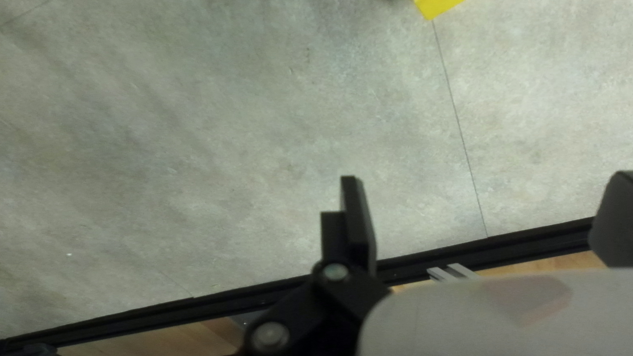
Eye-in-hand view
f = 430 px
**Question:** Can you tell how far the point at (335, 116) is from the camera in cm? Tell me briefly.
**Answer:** Close to 27 centimetres.

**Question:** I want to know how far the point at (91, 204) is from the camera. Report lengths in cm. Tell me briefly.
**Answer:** It's about 35 centimetres away.

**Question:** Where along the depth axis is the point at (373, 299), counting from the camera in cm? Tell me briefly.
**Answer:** 9 centimetres, roughly.

